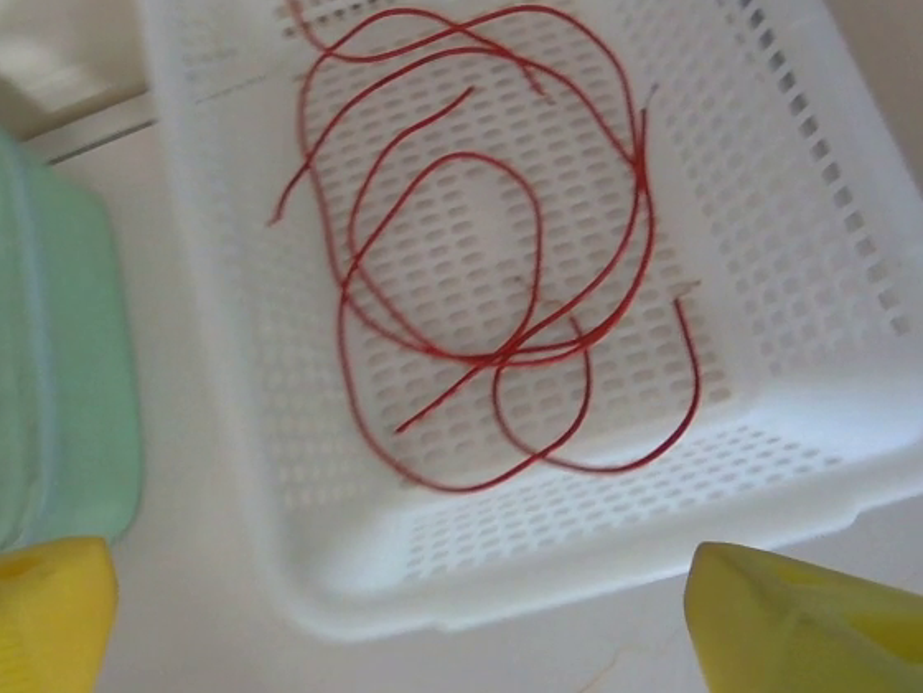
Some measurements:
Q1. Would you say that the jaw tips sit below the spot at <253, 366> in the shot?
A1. Yes

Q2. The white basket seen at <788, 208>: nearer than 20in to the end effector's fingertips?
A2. Yes

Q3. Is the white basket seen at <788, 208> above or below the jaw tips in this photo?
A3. Above

